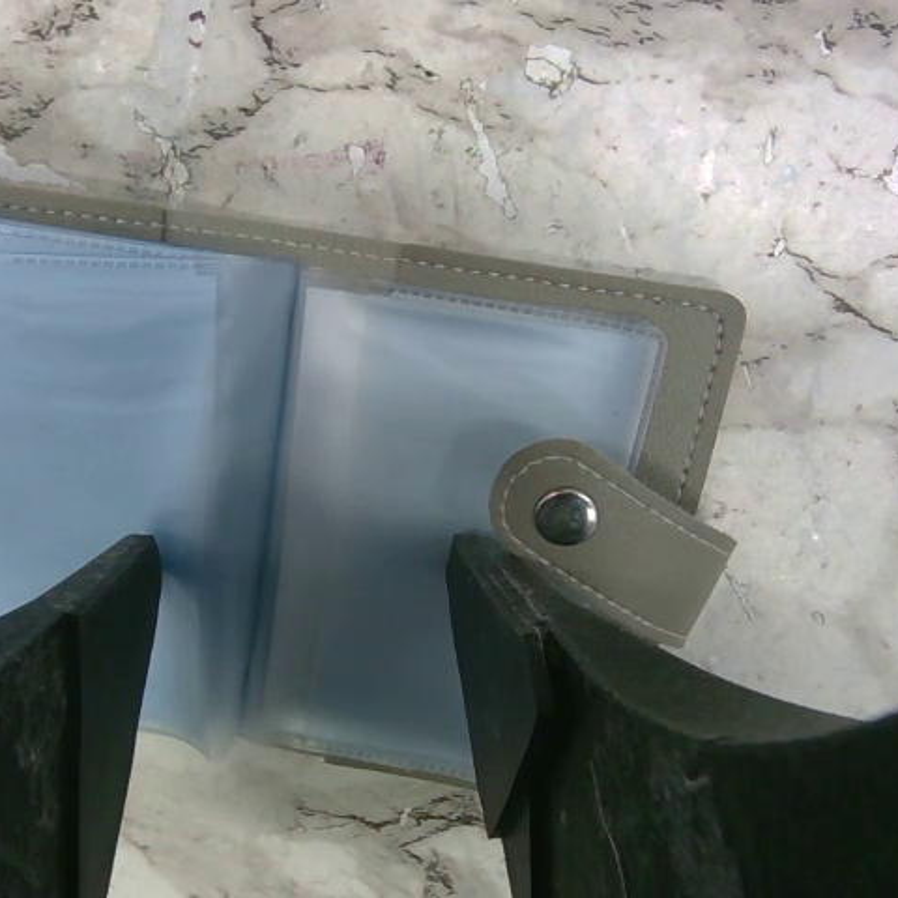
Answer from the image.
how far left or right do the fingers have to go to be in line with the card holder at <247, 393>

Left: 11 millimeters.

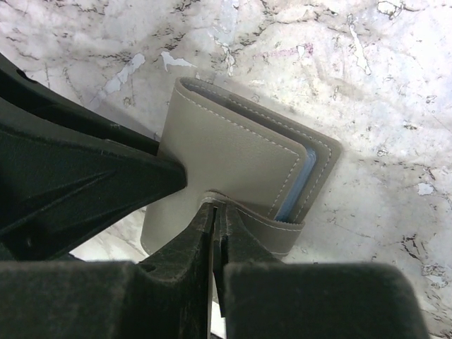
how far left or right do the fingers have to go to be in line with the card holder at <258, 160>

Right: 18 millimeters.

